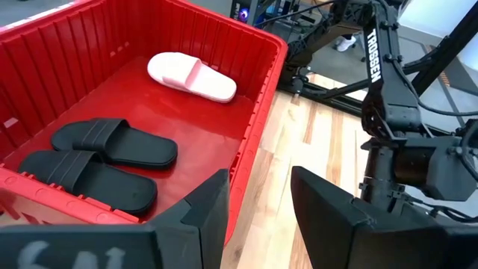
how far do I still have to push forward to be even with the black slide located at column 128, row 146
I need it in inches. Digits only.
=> 14.1
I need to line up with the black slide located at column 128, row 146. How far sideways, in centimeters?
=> 23.9 to the left
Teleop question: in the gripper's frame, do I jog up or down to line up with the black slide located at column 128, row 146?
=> down
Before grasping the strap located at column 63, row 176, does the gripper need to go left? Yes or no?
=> Yes
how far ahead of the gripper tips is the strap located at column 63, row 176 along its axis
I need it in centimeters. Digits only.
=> 24.6
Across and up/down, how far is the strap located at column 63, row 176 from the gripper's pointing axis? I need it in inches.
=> 11.8 to the left, 5.4 down
